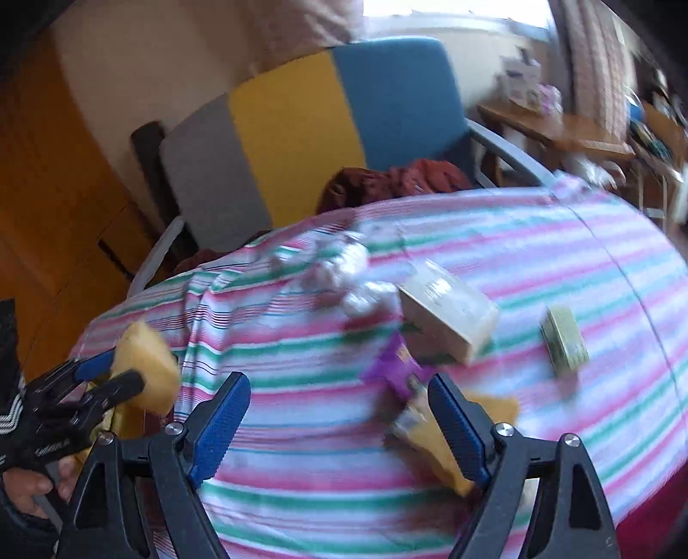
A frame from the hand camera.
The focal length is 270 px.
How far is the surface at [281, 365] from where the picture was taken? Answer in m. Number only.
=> 0.301
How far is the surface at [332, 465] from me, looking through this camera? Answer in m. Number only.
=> 0.212
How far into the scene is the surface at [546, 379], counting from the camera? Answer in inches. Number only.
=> 7.7
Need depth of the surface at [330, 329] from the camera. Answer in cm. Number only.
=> 31.8
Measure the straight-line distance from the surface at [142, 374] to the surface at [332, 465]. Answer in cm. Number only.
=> 18.2
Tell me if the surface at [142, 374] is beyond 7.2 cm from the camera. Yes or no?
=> yes
